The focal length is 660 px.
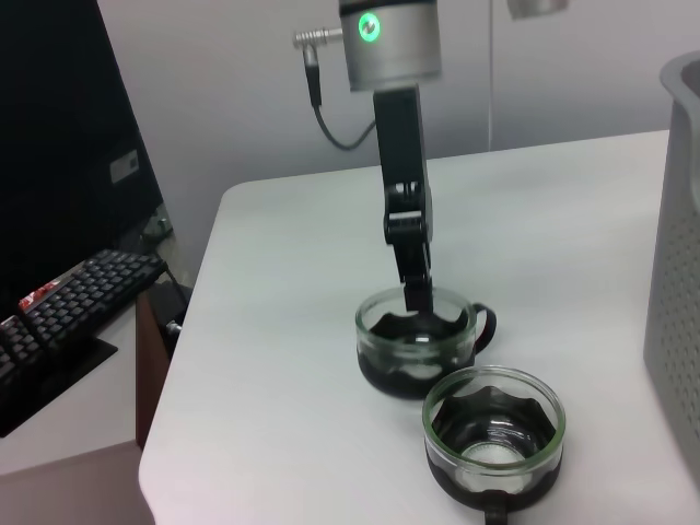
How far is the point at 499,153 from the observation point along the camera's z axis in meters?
0.72

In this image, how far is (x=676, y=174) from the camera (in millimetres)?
336

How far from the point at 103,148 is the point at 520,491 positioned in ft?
2.23

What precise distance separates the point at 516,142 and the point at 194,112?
373 mm

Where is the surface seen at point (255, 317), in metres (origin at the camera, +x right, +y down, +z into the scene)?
(-0.082, 0.042, 0.537)

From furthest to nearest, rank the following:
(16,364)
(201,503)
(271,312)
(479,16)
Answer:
(16,364) → (479,16) → (271,312) → (201,503)

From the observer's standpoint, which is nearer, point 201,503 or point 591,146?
point 201,503

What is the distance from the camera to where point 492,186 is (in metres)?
0.66

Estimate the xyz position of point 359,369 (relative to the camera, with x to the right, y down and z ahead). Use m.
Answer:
(0.002, 0.073, 0.470)

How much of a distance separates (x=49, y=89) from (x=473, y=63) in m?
0.46

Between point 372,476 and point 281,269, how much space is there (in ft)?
0.81

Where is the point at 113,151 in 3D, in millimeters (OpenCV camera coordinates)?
(-307, -145, 843)

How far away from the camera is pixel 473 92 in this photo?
730 millimetres

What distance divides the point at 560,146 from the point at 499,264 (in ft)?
0.75

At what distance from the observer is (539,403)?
38.4cm

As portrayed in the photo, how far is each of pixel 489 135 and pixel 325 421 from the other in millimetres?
444

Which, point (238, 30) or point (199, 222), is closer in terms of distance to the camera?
point (238, 30)

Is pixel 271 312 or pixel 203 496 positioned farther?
pixel 271 312

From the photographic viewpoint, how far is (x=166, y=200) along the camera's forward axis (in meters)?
0.84

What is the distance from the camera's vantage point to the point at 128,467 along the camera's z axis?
740 mm

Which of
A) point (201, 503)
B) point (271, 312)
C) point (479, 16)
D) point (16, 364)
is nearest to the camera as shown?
point (201, 503)

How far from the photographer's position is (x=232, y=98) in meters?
0.76

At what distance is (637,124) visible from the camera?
2.427 feet
